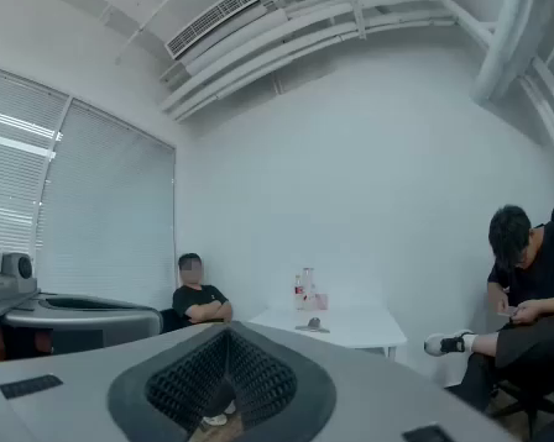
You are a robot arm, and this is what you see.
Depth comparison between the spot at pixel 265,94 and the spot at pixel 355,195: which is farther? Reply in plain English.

The spot at pixel 265,94, it's more distant.

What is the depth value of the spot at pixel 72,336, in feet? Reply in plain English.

It's about 0.2 feet away.

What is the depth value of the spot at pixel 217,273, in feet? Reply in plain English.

That's 5.4 feet.

